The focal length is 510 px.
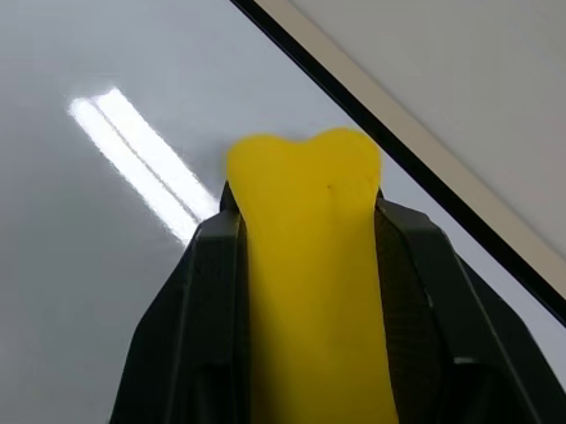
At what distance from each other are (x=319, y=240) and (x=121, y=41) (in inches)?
2.88

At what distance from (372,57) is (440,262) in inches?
3.09

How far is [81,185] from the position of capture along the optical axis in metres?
0.115

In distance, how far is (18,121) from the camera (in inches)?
4.59

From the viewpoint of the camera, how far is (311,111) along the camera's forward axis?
0.124 meters

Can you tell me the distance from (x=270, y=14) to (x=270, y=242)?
0.072m

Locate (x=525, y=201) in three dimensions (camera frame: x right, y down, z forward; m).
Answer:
(0.060, -0.003, 0.128)

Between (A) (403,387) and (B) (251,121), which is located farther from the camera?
(B) (251,121)

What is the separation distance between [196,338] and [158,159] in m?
0.064

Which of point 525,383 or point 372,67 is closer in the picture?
point 525,383

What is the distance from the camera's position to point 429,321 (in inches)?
2.68

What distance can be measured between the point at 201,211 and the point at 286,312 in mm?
39

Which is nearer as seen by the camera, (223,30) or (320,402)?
(320,402)

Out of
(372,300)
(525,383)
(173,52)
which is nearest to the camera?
(525,383)

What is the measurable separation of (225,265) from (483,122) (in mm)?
92

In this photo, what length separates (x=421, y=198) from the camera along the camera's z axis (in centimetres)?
12.4

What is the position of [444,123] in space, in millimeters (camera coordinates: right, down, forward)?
(42, -23, 133)

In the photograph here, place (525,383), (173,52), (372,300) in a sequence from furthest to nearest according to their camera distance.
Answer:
(173,52) → (372,300) → (525,383)

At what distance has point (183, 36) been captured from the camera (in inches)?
4.88

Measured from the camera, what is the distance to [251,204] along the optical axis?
94 mm

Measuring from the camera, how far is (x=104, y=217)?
0.114 meters

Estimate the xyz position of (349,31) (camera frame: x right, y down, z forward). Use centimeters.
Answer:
(1.8, -5.0, 13.7)

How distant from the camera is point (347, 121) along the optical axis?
0.125m
